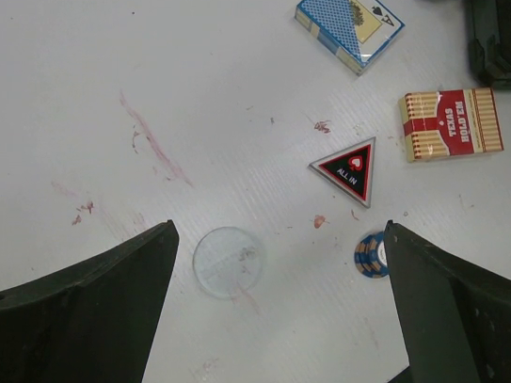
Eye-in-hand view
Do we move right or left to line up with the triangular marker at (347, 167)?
right
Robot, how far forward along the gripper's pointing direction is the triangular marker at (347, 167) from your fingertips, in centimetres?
15.9
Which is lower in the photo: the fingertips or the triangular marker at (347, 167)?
the fingertips
